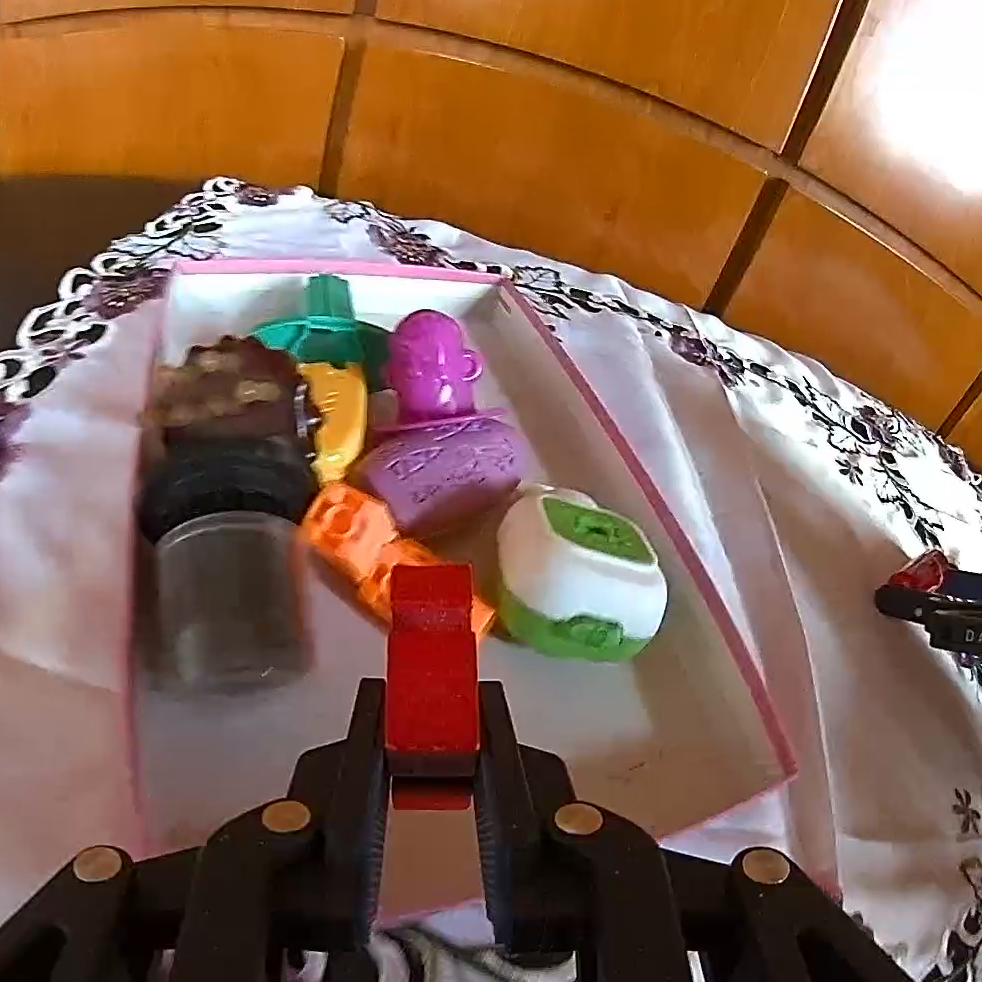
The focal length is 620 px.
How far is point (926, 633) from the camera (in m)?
0.29
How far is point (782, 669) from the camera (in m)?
0.23
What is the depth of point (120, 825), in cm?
13.9
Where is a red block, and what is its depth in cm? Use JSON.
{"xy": [433, 720], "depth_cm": 9.6}
